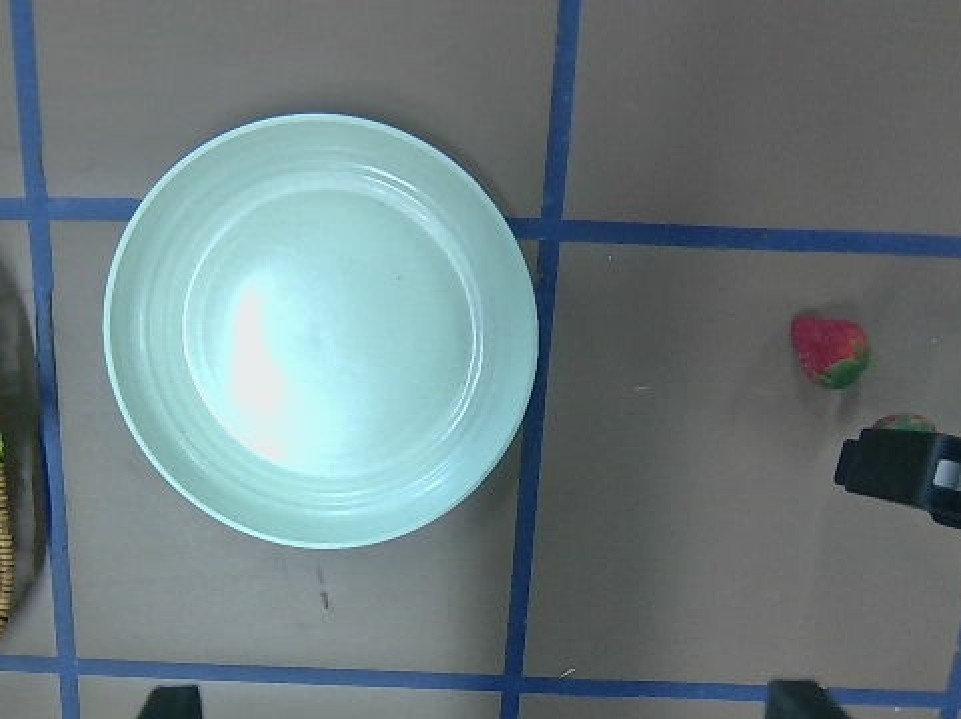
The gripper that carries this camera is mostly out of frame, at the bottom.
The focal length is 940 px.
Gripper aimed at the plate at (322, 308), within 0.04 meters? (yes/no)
no

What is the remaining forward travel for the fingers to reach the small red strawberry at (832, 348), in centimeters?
~28.1 centimeters

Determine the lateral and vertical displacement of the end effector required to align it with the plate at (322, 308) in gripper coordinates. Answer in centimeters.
left by 6.2 centimeters, up by 5.8 centimeters

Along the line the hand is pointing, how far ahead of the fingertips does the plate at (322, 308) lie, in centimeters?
~29.6 centimeters

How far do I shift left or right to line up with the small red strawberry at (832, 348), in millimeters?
right by 170 millimeters

